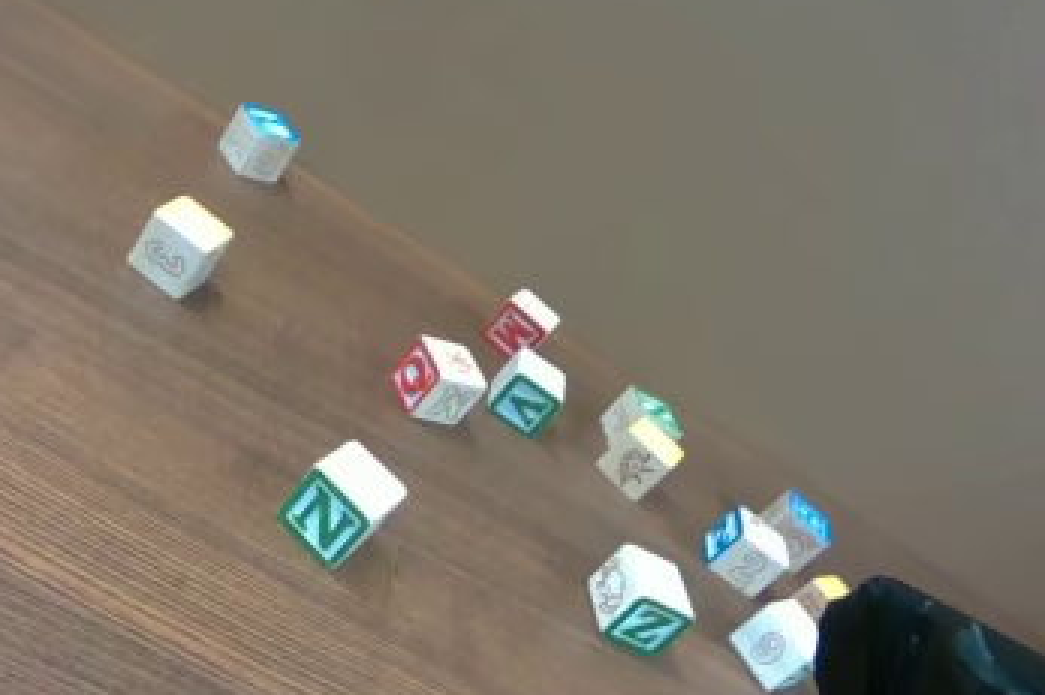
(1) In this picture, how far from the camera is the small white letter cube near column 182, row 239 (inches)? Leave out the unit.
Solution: 16.6
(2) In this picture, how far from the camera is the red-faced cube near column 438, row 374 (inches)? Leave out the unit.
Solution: 18.0
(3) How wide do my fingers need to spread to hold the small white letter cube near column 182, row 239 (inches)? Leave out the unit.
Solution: 1.3
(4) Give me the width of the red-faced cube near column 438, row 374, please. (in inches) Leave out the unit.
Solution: 1.6
